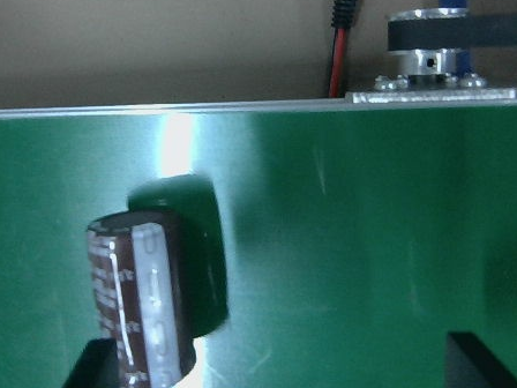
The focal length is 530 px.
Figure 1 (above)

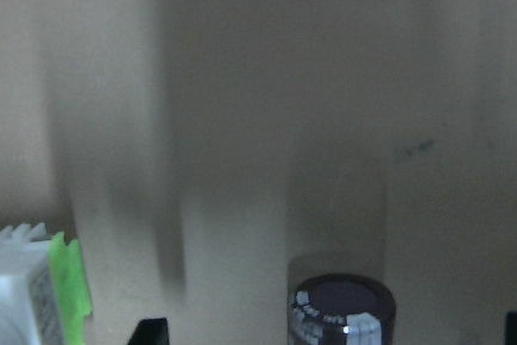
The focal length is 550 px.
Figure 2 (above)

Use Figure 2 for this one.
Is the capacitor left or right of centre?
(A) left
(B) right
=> (B) right
